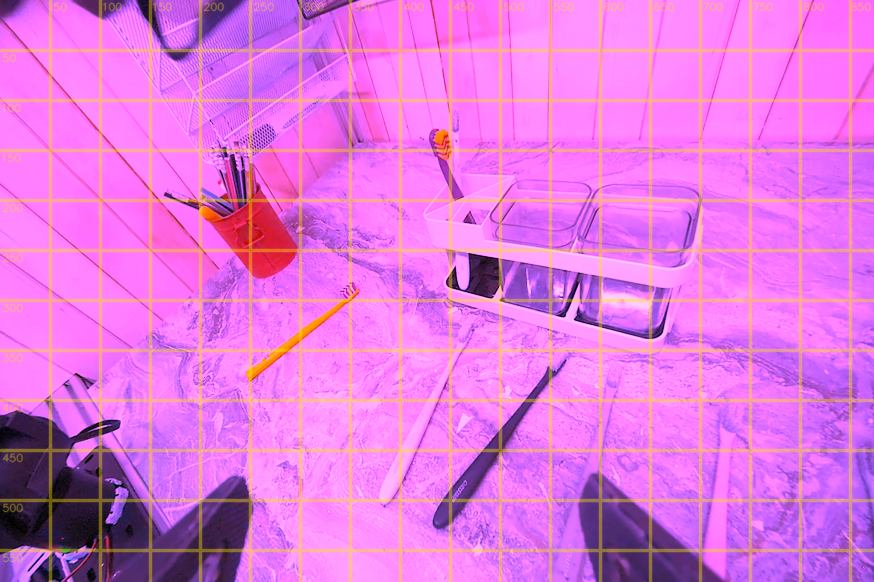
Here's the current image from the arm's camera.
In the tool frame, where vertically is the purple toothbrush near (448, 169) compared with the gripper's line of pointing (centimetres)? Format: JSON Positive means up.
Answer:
{"up_cm": 4.6}
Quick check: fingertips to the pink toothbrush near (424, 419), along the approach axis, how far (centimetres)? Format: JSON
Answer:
{"estimate_cm": 19.1}
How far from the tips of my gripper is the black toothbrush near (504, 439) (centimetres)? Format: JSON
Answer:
{"estimate_cm": 22.8}
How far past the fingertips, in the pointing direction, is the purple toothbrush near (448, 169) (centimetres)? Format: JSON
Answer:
{"estimate_cm": 29.6}
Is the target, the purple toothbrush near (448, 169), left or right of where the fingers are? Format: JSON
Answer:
{"estimate": "right"}
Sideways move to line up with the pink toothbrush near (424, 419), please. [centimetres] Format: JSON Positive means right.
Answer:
{"right_cm": 0.5}
